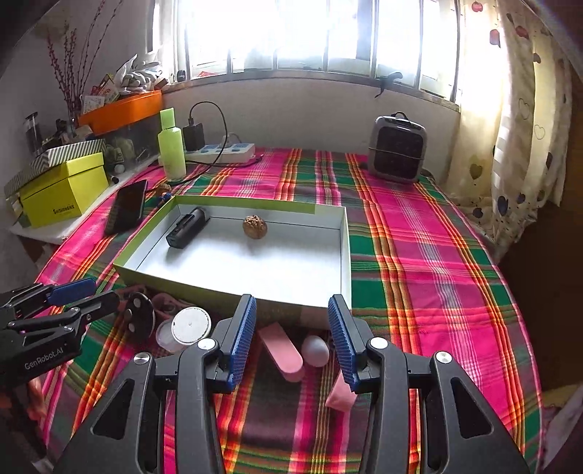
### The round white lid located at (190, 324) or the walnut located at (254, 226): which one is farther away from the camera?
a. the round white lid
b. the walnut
b

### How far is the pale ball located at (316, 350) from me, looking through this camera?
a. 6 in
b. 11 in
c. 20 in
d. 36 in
a

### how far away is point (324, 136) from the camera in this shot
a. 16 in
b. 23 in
b

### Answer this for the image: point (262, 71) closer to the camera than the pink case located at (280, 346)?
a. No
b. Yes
a

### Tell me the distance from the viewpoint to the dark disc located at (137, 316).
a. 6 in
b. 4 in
a

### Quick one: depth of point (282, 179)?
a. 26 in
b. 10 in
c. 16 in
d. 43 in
c

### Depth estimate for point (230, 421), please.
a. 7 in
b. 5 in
b

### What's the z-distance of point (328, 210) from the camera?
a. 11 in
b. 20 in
a

